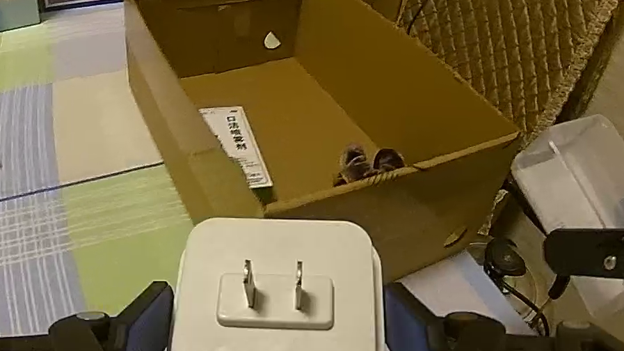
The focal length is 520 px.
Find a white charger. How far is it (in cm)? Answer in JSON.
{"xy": [278, 320], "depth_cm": 12.8}
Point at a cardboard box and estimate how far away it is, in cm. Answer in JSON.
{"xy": [344, 77], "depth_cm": 55.5}
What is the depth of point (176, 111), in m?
0.372
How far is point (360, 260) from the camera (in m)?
0.142
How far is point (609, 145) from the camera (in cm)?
20.3
